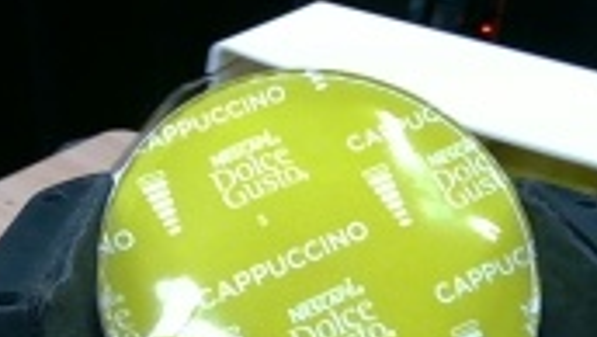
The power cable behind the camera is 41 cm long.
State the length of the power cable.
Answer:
41 cm
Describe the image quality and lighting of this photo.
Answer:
The image is slightly blurry and low in resolution, with bright glare on the shiny surface and a dark background.
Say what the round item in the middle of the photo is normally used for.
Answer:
making a coffee drink
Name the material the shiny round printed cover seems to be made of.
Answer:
foil or glossy plastic film
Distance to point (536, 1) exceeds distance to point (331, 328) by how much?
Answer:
I'd say 1848mm.
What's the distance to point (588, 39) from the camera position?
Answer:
1864mm, roughly.
